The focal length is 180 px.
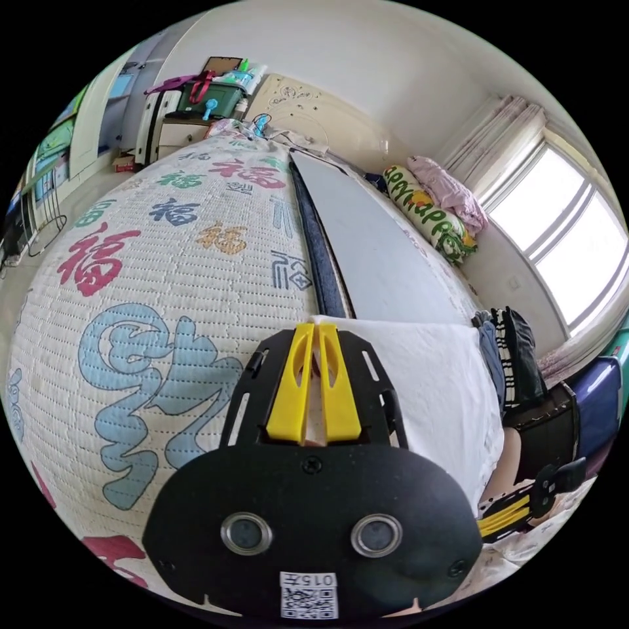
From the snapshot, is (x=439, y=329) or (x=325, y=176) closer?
(x=439, y=329)

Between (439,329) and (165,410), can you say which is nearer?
(165,410)

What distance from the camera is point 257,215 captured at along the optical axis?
32.5 centimetres

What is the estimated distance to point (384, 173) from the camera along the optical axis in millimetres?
1601

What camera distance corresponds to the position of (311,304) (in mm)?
265

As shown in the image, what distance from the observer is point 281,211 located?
0.37 meters

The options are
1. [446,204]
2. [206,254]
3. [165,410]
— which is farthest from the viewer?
[446,204]

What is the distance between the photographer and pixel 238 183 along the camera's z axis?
0.38 meters

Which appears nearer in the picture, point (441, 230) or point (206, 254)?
point (206, 254)

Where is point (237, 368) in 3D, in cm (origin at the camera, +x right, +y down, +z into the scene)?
(-8.1, 4.9, 17.6)

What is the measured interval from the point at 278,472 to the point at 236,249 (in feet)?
0.92

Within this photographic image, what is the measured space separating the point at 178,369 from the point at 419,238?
1409mm

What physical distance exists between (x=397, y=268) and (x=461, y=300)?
663 millimetres

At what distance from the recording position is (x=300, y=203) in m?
0.43

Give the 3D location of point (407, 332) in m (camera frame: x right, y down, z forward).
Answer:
(0.147, 0.019, 0.277)

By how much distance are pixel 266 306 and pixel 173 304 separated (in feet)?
0.37

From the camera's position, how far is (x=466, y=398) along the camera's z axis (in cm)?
26.0

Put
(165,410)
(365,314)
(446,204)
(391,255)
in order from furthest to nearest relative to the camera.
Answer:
1. (446,204)
2. (391,255)
3. (365,314)
4. (165,410)

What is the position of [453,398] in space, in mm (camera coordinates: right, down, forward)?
(235, 132, 247)

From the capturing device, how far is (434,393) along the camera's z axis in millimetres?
236

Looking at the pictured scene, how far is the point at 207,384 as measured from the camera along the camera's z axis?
153mm

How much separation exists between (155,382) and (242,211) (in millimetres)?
327

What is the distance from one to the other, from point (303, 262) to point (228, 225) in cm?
15.0
